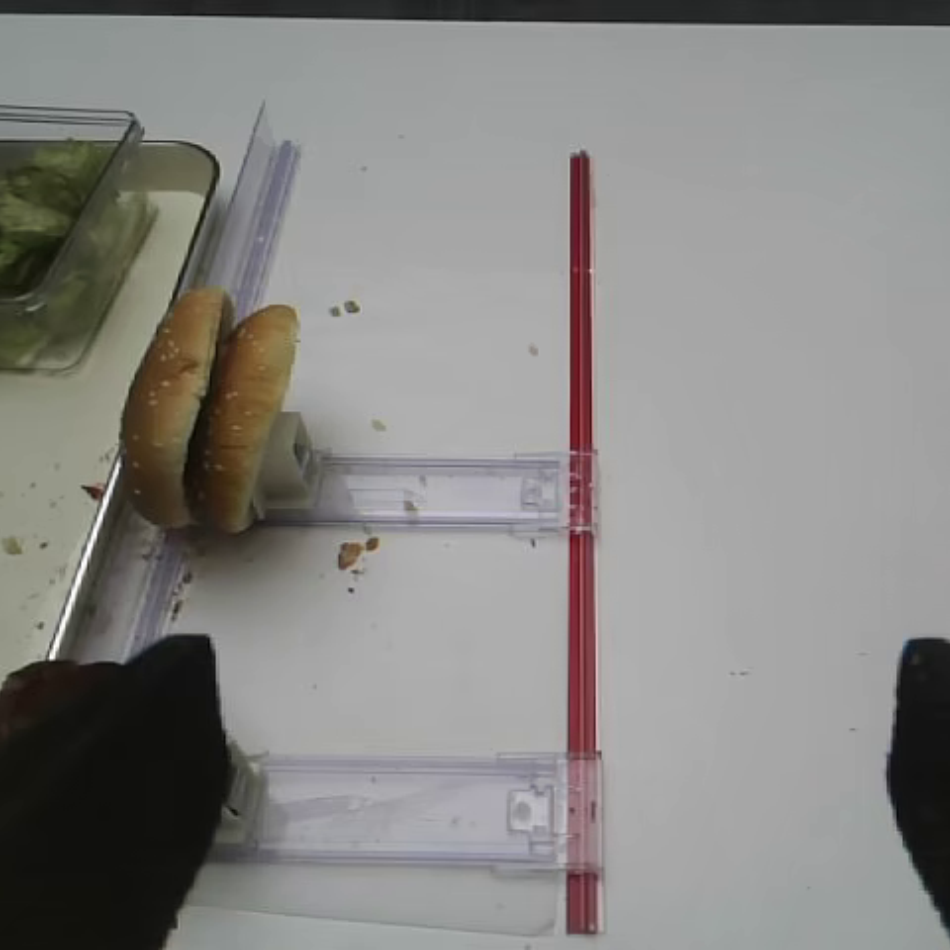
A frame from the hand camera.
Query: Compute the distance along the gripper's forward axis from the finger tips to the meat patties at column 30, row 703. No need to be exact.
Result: Something like 14 centimetres.
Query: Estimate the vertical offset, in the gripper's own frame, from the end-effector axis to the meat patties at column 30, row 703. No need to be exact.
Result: Go 10 centimetres down.
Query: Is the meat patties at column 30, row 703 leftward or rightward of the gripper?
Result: Easy: left.
